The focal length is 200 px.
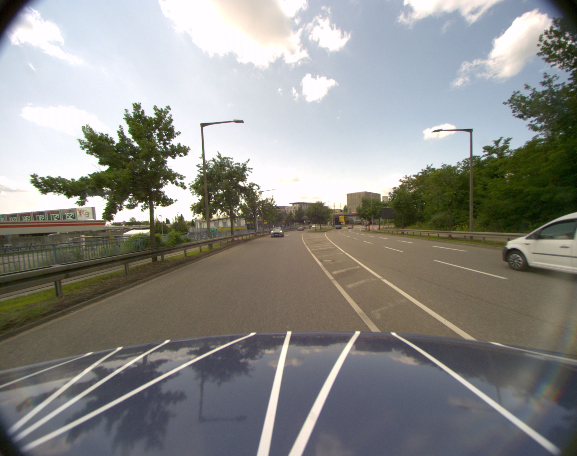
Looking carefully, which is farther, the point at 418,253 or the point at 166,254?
the point at 418,253

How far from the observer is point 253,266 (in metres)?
8.81

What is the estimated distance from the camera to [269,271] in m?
7.83

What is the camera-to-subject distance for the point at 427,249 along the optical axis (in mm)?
13759

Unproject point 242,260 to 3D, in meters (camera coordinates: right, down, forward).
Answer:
(-2.45, 1.57, 10.51)

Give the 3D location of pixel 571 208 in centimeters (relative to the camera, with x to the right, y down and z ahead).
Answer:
(2035, -160, 1464)

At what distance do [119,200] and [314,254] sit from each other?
9.61 m

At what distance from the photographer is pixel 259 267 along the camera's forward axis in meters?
8.77

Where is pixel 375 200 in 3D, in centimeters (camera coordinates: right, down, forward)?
(1822, -636, 4287)

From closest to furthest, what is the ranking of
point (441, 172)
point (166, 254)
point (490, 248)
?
point (166, 254), point (490, 248), point (441, 172)

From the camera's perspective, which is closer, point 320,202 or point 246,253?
point 246,253

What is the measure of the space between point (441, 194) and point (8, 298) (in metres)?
24.5

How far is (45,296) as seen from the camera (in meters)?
5.25

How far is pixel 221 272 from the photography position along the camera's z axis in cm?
792

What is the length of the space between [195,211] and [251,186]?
5.94 m

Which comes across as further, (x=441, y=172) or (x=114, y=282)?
(x=441, y=172)

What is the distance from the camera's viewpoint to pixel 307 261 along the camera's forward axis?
394 inches

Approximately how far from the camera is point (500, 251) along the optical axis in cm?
1135

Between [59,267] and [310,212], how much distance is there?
167ft

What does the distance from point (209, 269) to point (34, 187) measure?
5.32 m

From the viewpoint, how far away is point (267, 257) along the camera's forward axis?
37.3 feet

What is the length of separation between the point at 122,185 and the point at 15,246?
254 ft

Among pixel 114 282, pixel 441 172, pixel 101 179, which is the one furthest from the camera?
pixel 441 172
